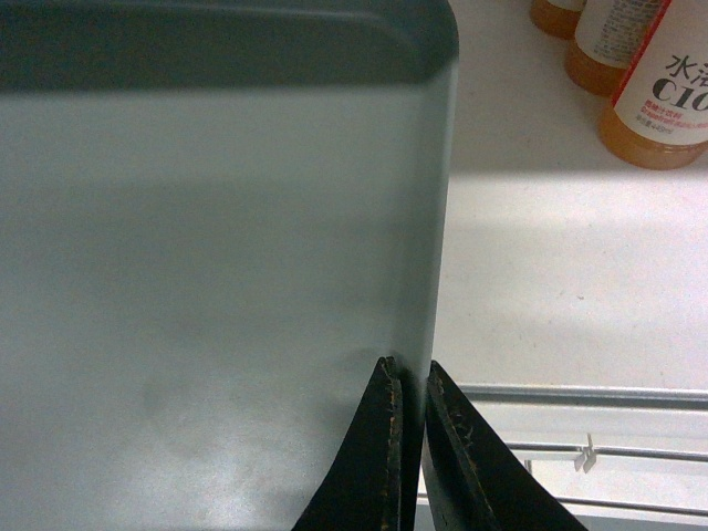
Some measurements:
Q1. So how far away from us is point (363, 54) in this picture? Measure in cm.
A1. Looks like 13.6 cm.

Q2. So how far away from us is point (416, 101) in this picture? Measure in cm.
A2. Looks like 13.0 cm.

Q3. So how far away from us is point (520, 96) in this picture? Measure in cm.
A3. Looks like 30.7 cm.

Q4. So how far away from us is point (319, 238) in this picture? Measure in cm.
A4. Looks like 11.8 cm.

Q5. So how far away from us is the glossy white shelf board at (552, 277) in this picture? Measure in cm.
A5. Looks like 23.3 cm.

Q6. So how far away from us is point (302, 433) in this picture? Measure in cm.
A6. Looks like 10.2 cm.

